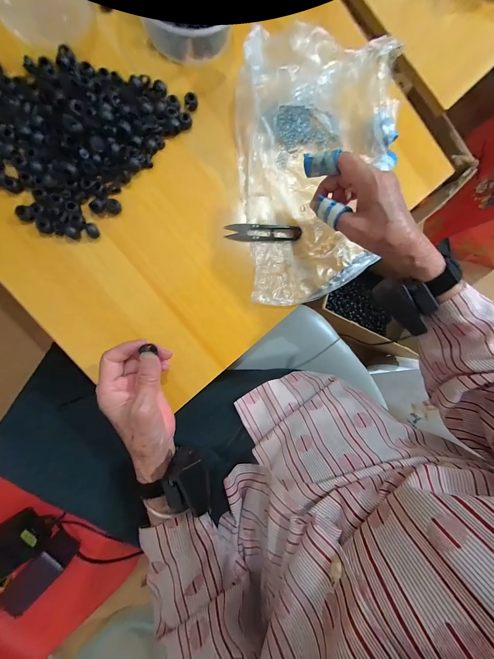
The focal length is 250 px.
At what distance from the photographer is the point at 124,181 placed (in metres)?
0.31

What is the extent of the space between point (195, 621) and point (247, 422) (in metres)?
0.19

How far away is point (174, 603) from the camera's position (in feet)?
0.83

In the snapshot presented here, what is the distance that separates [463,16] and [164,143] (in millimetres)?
506

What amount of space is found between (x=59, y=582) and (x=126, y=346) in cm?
62.1

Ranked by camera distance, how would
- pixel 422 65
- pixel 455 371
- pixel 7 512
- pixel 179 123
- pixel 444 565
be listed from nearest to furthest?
pixel 444 565 < pixel 455 371 < pixel 179 123 < pixel 422 65 < pixel 7 512

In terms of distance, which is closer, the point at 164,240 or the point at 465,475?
the point at 465,475

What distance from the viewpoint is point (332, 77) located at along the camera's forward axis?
29.0cm

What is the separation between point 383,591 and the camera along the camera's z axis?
155mm

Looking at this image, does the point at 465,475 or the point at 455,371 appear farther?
the point at 455,371

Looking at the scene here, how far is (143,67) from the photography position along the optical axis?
30.8cm

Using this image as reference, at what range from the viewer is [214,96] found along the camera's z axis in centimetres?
32.5

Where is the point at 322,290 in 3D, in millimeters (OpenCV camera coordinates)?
(107, -55, 349)

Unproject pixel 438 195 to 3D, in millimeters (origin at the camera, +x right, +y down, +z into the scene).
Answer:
(547, -384, 701)

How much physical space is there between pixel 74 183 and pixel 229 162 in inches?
7.62

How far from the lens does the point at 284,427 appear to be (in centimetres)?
31.7

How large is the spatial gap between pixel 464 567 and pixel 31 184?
0.51 m

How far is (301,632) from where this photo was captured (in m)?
0.18

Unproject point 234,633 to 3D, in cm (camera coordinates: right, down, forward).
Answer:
(-1.3, 30.8, 24.8)

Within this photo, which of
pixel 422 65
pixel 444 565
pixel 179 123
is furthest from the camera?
pixel 422 65

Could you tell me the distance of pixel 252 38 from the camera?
10.78 inches

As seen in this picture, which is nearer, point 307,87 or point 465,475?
point 465,475

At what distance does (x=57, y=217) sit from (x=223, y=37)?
1.025 feet
